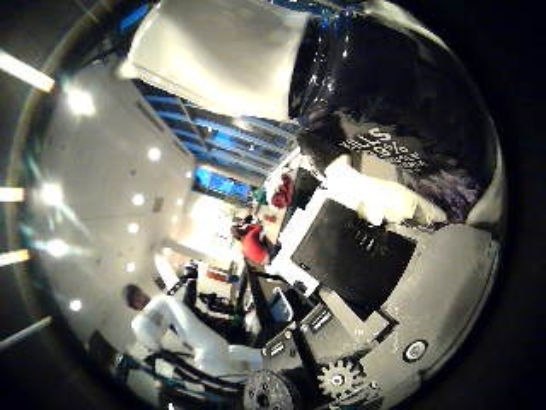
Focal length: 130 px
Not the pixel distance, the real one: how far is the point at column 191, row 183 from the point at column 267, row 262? about 649.3cm
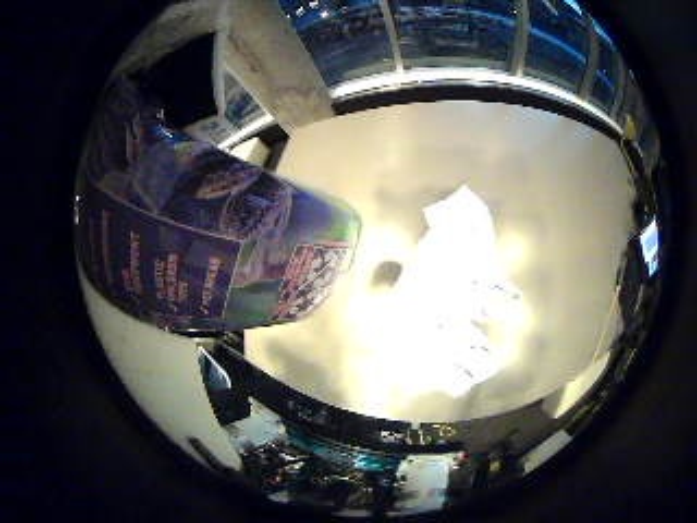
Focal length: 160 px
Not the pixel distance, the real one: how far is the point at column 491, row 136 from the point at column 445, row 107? about 19.3cm
